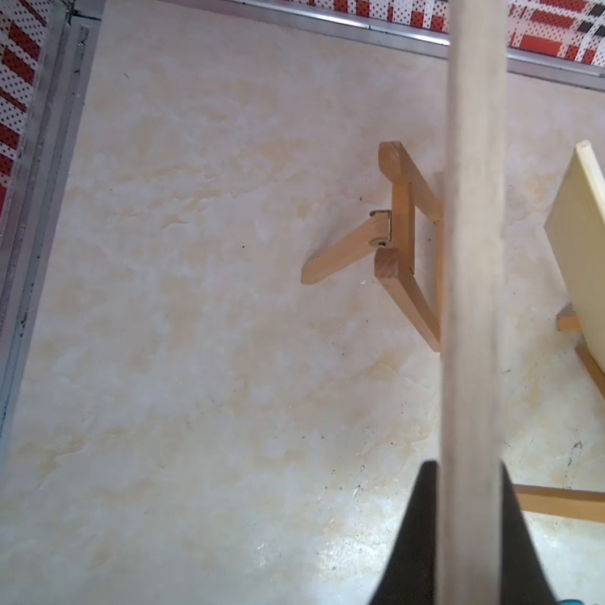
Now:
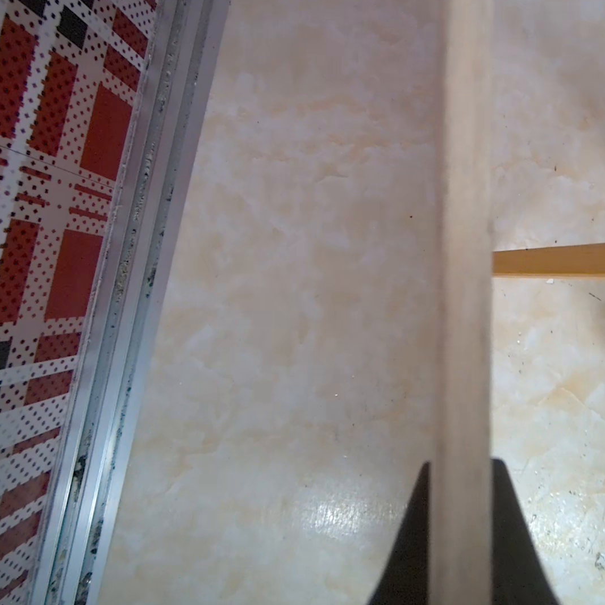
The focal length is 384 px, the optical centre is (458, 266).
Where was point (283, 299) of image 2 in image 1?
[137, 322]
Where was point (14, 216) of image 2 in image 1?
out of view
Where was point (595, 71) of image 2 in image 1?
[387, 125]
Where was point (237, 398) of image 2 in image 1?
[99, 404]
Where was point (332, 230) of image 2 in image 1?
[177, 264]
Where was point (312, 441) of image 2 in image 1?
[167, 431]
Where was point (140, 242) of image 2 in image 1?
[14, 293]
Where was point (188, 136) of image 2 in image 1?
[52, 206]
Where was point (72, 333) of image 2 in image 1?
out of view
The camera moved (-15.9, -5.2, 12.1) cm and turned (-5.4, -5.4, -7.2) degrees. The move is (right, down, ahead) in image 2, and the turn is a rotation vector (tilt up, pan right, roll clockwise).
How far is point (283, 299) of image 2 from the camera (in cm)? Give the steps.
Same point in image 1: (137, 322)
Lens distortion: small
With the camera's turn undone = (137, 322) rotated by (5.4, 5.4, 7.2) degrees = (193, 248)
Parallax in x = 193 - 283 = -90 px
Pixels from centre = 193 - 458 = -265 px
Depth = (focal length * move right - pixels from centre * move ahead) / parallax = (384 * (-15.9) - (-265) * 12.1) / (-90) = (-6105.6 - (-3206.5)) / (-90) = -2899.1 / (-90) = 32.2 cm
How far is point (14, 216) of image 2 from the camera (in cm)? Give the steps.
Same point in image 1: out of view, so can't triangulate
Estimated depth: about 26.2 cm
